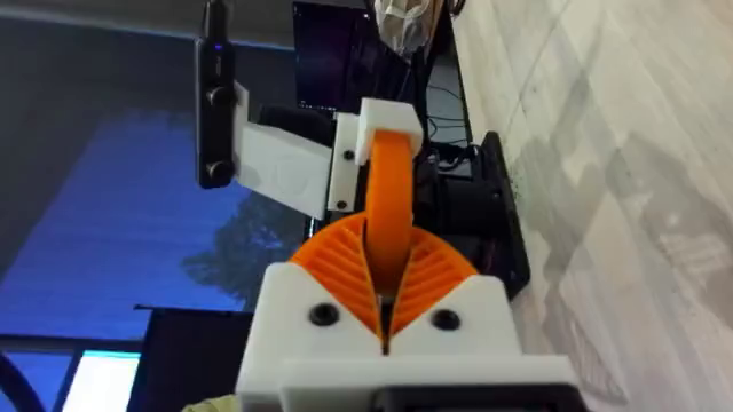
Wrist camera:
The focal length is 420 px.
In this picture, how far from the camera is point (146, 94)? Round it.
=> It's 9 feet away.
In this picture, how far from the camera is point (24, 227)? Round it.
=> It's 7 feet away.
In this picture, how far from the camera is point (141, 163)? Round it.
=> It's 8 feet away.
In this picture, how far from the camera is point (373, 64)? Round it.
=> It's 3 feet away.
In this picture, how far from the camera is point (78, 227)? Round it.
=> It's 8 feet away.
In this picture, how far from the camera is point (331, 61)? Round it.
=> It's 6 feet away.
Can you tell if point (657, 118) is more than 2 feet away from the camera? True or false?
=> False.
